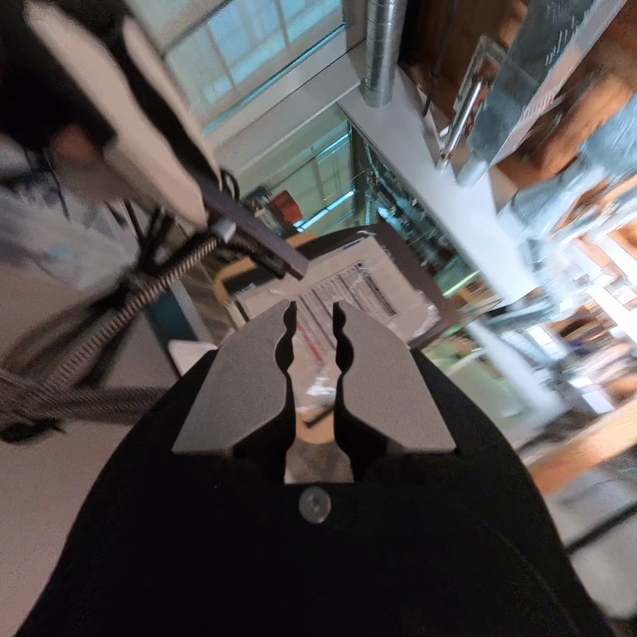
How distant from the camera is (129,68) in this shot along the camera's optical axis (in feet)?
0.44

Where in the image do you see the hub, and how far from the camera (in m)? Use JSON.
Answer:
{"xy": [255, 234], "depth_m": 0.171}

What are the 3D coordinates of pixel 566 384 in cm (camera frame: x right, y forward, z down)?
(278.4, 300.4, 74.0)

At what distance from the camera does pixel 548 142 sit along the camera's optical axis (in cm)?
242.2

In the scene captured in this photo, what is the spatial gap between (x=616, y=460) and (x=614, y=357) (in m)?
1.22

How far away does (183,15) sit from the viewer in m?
2.12

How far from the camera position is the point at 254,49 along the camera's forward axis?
258.9 cm

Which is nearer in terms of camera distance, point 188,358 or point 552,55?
point 188,358

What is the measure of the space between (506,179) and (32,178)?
11.354ft

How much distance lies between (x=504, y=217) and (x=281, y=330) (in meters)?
3.11

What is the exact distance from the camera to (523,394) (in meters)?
3.54

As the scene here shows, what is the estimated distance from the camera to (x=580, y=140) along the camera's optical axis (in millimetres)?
2207

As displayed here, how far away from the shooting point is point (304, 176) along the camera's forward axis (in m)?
4.50

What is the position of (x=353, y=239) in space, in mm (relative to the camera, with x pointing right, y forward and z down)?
(68, 525, -155)

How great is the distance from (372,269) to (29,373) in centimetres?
46.4

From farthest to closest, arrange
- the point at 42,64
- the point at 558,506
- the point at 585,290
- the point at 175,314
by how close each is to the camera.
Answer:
the point at 558,506
the point at 585,290
the point at 175,314
the point at 42,64

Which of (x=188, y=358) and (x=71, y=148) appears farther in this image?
(x=188, y=358)

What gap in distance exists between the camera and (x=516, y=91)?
67.27 inches
